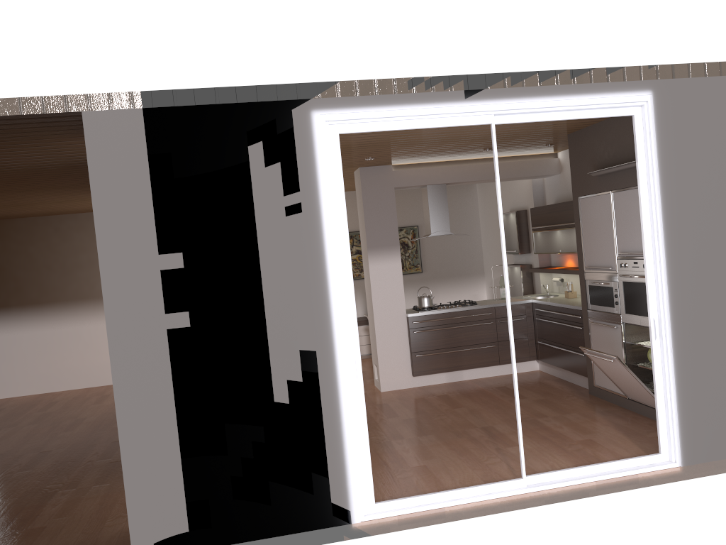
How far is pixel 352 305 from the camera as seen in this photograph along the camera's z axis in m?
4.02

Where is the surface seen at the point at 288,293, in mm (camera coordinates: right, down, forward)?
(-461, 130, 3916)

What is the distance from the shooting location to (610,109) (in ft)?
14.2

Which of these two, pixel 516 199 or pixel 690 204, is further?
pixel 516 199

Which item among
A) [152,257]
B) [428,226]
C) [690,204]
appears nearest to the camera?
[152,257]

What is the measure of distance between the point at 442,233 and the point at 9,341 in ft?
22.2

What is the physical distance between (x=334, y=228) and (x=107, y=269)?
138 centimetres

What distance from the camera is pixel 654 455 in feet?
14.6

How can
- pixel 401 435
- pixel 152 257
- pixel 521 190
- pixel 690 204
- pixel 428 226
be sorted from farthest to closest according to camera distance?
1. pixel 521 190
2. pixel 428 226
3. pixel 401 435
4. pixel 690 204
5. pixel 152 257

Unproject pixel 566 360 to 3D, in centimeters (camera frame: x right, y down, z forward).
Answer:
(229, 99, 708)

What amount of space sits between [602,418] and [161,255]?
13.6ft

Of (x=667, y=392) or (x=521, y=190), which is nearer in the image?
(x=667, y=392)

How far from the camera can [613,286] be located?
5.92m

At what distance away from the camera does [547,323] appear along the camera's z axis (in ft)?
24.4

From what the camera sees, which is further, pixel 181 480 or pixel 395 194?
pixel 395 194

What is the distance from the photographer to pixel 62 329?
31.8 ft

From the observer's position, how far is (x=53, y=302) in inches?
380

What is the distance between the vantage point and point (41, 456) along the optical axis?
623 centimetres

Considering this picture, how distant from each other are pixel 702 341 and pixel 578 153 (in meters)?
2.52

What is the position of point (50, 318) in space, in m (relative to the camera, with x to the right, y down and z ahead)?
(-4.80, 0.71, 9.66)

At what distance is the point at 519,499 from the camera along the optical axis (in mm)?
4214

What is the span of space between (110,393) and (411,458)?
18.7 feet

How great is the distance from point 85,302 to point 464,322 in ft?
19.4
